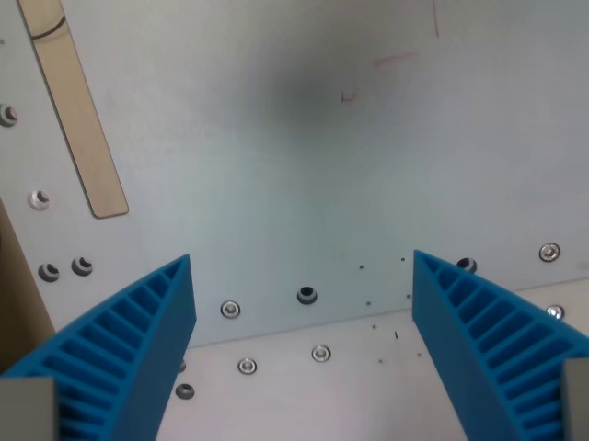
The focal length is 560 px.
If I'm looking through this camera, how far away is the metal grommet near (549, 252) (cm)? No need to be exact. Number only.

48

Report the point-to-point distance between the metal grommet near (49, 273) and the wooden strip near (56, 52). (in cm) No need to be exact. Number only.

19

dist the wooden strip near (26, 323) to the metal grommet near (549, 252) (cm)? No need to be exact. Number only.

46

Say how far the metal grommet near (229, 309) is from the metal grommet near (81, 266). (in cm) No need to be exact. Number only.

13

